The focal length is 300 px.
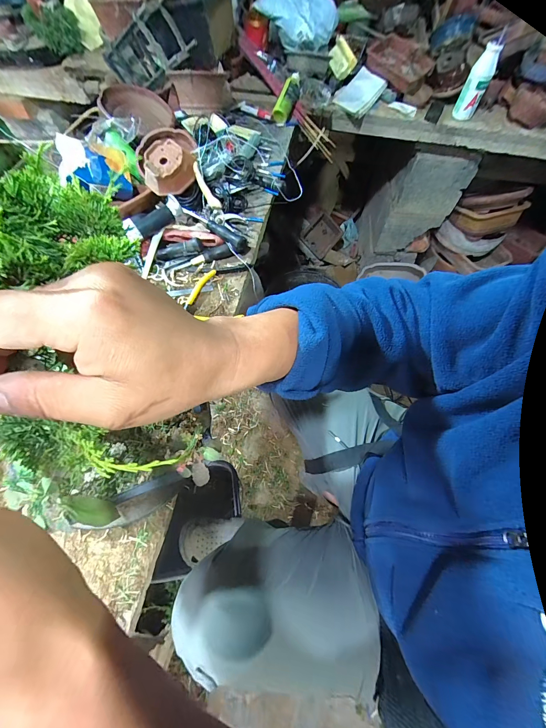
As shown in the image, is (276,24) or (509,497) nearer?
(509,497)

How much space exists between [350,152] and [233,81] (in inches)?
24.63

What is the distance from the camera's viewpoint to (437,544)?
293 millimetres

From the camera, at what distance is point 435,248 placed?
1206 mm

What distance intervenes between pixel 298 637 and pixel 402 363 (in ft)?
1.007

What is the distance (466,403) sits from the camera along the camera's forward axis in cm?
26.6

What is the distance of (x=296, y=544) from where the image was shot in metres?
0.402

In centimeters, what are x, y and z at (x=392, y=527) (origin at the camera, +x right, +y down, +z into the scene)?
(12.7, 17.4, 31.9)

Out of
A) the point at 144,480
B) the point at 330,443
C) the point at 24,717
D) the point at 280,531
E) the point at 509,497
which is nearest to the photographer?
the point at 24,717

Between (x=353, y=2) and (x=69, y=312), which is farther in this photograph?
(x=353, y=2)

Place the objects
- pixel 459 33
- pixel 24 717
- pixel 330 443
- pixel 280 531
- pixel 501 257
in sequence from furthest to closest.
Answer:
pixel 501 257
pixel 459 33
pixel 330 443
pixel 280 531
pixel 24 717

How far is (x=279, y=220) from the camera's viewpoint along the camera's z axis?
119.1 cm

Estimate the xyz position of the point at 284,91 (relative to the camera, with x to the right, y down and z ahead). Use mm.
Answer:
(29, -671, 739)

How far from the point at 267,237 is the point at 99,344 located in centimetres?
112.6

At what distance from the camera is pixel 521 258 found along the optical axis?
117.7 cm

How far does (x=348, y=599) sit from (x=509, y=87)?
1.166 metres

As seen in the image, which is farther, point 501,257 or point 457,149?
point 501,257

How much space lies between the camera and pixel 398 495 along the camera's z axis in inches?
13.40

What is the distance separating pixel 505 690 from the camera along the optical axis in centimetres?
17.9

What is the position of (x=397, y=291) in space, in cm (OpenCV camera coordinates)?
(12.6, -7.3, 30.4)

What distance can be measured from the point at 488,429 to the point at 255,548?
0.292 metres

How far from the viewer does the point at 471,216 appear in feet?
3.251

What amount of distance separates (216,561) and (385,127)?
1057 mm
